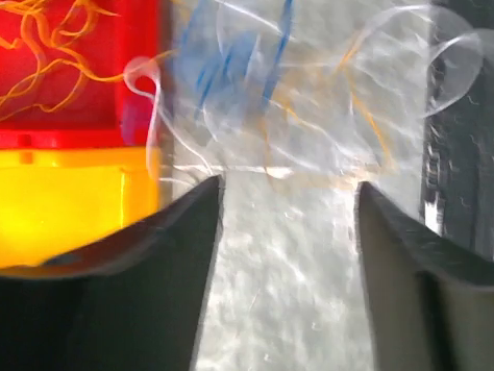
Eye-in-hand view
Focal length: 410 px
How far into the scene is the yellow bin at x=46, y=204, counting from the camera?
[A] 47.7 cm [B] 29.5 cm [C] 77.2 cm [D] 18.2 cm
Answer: B
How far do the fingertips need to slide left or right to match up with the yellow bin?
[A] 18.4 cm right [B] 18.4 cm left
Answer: B
